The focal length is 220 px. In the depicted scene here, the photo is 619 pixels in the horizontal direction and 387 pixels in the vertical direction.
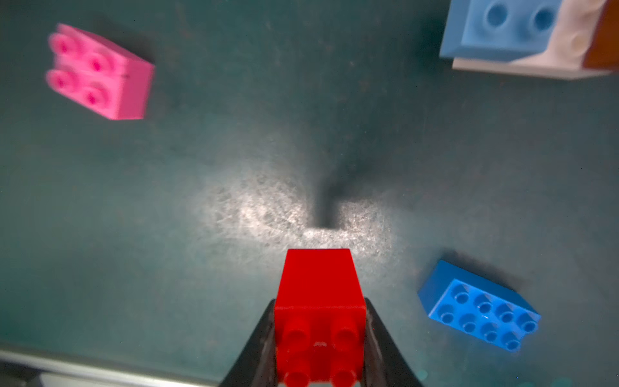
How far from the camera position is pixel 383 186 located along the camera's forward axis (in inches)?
5.45

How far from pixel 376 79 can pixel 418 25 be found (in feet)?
0.102

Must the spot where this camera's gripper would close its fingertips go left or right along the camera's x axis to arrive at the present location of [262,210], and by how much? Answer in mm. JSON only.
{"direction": "left", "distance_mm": 35}

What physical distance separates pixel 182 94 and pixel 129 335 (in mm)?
199

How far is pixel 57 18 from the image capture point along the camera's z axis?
12.2cm

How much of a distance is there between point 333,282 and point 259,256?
0.090m

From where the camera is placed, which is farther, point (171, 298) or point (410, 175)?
point (171, 298)

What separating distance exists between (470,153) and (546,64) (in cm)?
4.8

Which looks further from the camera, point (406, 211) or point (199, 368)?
point (199, 368)

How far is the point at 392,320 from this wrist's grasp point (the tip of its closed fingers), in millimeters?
105

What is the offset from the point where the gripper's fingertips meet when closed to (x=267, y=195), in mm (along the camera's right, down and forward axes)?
(-30, -48, 49)

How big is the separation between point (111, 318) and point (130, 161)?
13.6cm

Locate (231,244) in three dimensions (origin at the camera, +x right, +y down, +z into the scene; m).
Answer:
(-0.058, 0.036, 0.157)

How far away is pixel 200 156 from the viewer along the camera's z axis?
140mm

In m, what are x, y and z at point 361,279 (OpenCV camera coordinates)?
(0.036, 0.061, 0.159)

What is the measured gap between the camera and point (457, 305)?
0.140 m

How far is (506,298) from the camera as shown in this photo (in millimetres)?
139

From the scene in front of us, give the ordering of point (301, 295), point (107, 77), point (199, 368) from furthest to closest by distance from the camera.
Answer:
1. point (199, 368)
2. point (107, 77)
3. point (301, 295)

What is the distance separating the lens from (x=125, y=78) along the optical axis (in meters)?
0.114

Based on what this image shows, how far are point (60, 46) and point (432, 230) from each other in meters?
0.226

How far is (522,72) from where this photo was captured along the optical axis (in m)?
0.111

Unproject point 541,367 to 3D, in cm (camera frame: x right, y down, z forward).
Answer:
(18.4, 13.2, 17.4)

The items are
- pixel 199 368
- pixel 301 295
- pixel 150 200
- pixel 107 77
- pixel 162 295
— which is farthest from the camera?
pixel 199 368

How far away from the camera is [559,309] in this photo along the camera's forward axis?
0.158 metres

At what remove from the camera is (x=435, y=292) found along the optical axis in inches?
5.77

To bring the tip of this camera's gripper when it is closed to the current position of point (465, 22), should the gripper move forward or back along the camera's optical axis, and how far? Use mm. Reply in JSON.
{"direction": "back", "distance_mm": 17}

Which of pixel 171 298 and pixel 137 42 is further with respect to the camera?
pixel 171 298
